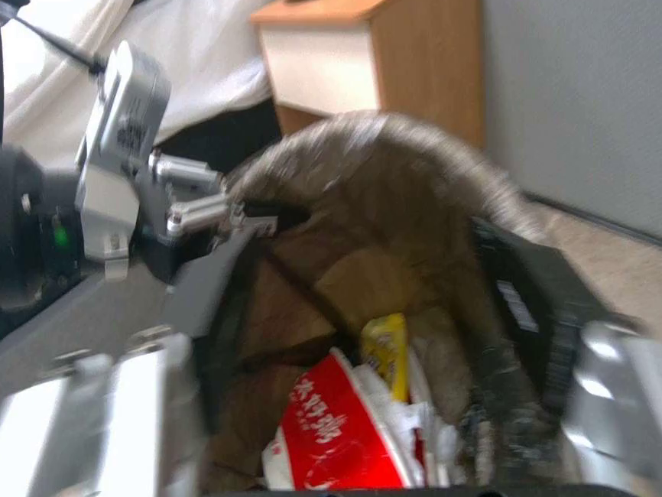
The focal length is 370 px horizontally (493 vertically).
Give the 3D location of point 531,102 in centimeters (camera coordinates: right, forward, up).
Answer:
(42.5, 76.9, 23.2)

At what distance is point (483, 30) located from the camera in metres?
0.779

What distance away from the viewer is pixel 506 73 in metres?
0.784

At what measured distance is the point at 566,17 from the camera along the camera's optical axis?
61.5cm

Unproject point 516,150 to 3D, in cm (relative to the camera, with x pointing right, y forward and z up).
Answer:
(44.7, 87.7, 17.8)

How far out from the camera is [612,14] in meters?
0.565

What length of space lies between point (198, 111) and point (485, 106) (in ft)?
2.143

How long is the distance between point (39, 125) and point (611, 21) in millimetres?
950

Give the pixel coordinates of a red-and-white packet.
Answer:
[336, 440]

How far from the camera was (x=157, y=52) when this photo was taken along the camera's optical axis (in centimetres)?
70.0

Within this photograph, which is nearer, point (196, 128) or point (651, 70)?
point (651, 70)

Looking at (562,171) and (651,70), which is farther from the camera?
(562,171)

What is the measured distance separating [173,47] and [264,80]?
19.0 cm

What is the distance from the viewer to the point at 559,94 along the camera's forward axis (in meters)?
0.706

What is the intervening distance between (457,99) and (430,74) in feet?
0.375

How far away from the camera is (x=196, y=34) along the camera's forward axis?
2.396 feet

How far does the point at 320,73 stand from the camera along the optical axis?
671mm

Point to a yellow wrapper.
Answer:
(386, 352)
